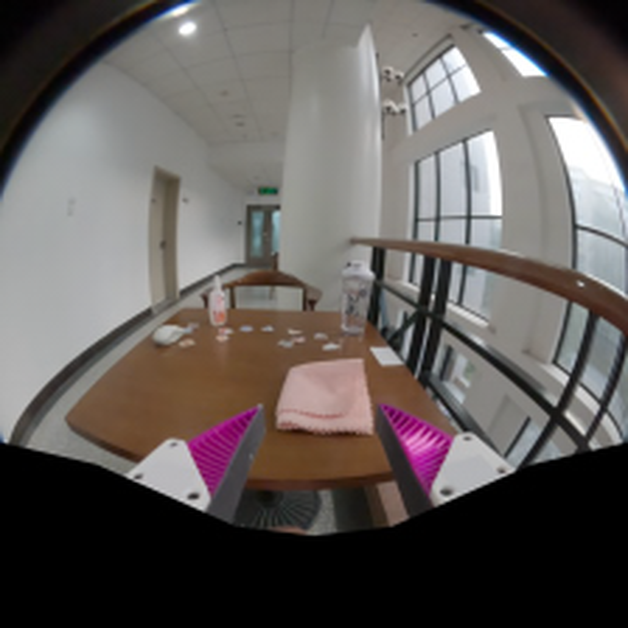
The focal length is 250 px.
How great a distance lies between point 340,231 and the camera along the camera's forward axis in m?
1.70

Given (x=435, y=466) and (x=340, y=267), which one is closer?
(x=435, y=466)

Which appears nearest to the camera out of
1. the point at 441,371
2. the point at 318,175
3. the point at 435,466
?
the point at 435,466

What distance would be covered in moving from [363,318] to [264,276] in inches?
35.40

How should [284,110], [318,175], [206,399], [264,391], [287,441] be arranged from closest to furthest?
[287,441] → [206,399] → [264,391] → [318,175] → [284,110]

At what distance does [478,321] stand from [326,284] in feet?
10.39

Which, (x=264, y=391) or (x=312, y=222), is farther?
(x=312, y=222)

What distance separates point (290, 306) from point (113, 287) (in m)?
2.06

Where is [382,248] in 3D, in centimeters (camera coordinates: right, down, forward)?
(33.5, -32.1, 114.7)

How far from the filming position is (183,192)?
3.55 m

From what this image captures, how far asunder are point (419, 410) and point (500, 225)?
14.016 ft

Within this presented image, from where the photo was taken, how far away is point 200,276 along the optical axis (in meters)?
4.95

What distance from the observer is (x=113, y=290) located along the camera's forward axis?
2037 millimetres

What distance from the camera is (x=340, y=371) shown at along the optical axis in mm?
437

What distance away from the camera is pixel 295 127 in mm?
1600

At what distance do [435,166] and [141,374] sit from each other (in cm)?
625.3

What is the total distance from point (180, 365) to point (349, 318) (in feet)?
1.48

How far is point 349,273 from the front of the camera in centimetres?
64.9

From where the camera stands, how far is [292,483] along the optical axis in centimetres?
25.0

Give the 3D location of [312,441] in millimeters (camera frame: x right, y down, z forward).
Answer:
(-3, 183, 316)

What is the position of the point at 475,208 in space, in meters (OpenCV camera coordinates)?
(3.054, -1.985, 3.590)

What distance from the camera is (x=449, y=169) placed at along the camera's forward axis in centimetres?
403.6
